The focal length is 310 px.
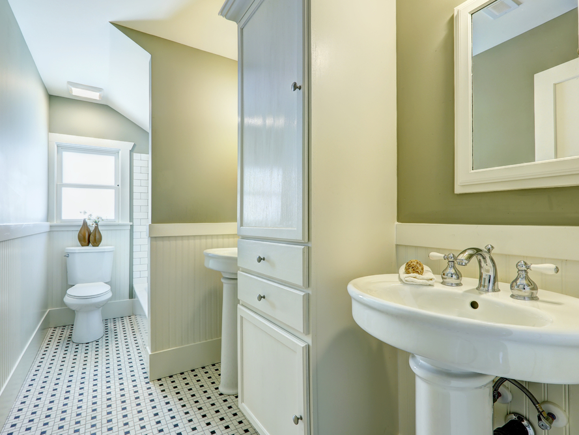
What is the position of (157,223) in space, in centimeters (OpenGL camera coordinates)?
(-89, -4, -207)

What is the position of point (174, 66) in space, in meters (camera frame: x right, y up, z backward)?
(-0.80, 1.04, -2.12)

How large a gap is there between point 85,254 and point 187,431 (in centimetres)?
212

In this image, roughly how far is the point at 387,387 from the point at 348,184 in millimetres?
847

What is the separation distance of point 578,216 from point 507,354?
52cm

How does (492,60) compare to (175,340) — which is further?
(175,340)

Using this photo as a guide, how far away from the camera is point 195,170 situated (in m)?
2.20

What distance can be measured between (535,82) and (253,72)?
1.09m

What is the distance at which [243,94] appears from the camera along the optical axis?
60.6 inches

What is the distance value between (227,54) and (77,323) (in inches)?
99.9

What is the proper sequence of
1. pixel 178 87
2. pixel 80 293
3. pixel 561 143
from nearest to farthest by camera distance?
1. pixel 561 143
2. pixel 178 87
3. pixel 80 293

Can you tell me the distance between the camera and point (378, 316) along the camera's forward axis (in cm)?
76

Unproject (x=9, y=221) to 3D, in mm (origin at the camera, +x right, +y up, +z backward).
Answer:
(-1612, -22, -1769)

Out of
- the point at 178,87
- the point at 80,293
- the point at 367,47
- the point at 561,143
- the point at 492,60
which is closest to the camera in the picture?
the point at 561,143

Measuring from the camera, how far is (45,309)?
281 cm

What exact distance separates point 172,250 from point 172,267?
0.39 ft

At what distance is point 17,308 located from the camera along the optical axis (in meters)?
1.93

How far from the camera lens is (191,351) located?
7.18 ft

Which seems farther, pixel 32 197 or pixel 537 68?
pixel 32 197

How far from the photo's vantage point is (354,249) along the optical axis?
1158mm

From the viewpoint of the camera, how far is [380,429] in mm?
1231

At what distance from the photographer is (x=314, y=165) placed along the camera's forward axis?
1.05 meters
